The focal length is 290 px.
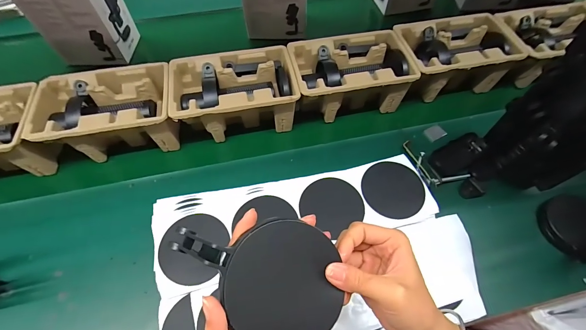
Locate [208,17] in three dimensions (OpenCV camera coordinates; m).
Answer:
(-0.228, -0.400, 0.780)

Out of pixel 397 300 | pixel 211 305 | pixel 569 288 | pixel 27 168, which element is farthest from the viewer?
pixel 27 168

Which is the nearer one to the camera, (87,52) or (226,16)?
(87,52)

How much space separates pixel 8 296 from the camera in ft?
1.407

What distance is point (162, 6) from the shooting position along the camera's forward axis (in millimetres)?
720

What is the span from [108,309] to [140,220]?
0.447 feet

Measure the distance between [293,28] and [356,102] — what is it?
272 millimetres

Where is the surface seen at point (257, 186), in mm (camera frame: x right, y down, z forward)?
(-56, 34, 457)

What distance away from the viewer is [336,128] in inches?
24.74

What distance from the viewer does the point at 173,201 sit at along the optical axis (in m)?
0.438

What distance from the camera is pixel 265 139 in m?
0.616

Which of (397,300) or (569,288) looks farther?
(569,288)

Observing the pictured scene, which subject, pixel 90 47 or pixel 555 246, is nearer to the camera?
pixel 555 246

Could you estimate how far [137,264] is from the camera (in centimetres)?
45.6

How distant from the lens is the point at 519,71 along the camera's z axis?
0.607 metres

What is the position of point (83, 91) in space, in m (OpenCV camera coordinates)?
(-0.378, -0.133, 0.518)

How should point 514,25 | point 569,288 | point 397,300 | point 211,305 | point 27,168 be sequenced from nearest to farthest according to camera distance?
point 211,305
point 397,300
point 569,288
point 27,168
point 514,25

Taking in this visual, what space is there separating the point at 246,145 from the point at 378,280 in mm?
432

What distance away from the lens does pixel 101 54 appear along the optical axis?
2.178ft

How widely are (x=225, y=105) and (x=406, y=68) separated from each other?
34.3 cm

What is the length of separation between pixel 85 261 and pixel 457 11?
3.473 ft

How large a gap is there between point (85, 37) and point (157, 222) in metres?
0.493

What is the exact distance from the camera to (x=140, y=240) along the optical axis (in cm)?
47.4
